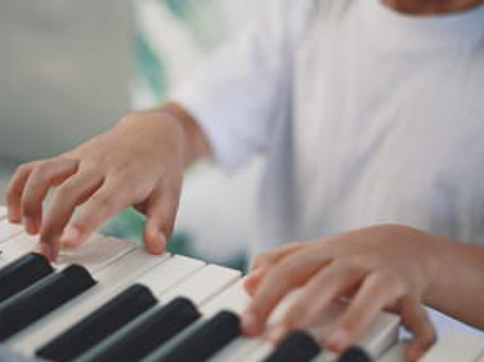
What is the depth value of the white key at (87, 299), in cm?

70.8

